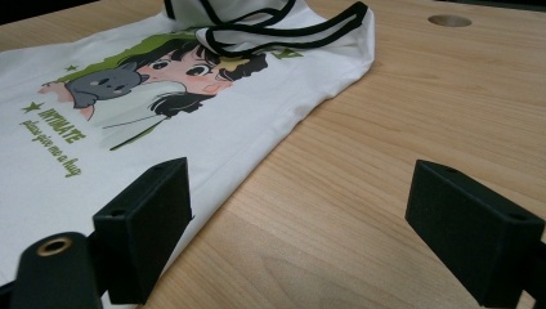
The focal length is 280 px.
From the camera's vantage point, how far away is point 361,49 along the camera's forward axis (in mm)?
284

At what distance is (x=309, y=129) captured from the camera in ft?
0.659

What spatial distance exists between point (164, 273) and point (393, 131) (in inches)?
6.49

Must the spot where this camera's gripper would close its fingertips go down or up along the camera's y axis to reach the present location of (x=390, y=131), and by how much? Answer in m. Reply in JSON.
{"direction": "up", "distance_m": 0.022}

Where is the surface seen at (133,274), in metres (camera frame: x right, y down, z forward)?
(-0.033, 0.028, 0.065)

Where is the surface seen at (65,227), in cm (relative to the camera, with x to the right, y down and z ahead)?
(-10.9, 3.8, 14.6)

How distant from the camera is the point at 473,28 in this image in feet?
1.077

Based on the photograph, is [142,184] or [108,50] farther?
[108,50]

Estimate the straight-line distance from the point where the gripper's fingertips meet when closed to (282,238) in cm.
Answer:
4.3

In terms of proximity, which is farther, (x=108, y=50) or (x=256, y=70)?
(x=108, y=50)

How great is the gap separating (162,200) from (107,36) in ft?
1.154

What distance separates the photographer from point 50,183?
0.557 ft

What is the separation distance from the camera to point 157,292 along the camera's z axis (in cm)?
12.0

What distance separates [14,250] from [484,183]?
0.819 feet

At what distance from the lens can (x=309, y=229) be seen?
14.0 cm

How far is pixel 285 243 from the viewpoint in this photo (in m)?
0.135

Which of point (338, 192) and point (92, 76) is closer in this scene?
point (338, 192)

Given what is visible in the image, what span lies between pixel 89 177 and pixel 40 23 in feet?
1.336

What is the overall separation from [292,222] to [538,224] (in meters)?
0.098

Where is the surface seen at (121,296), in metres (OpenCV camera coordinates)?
(-0.036, 0.035, 0.067)

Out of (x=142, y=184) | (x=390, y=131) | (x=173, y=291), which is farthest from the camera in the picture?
(x=390, y=131)

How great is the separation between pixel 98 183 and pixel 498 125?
0.268 metres

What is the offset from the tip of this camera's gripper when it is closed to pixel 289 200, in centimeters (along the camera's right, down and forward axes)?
(0.0, 1.9, 4.2)

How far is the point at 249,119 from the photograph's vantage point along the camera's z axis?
209 millimetres

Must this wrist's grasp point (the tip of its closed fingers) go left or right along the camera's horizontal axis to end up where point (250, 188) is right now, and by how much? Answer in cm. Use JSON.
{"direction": "left", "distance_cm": 2.2}

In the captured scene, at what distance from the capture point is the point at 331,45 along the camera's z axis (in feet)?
0.988

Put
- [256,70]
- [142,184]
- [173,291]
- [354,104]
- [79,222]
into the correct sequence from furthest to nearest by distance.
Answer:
[256,70] → [354,104] → [79,222] → [173,291] → [142,184]
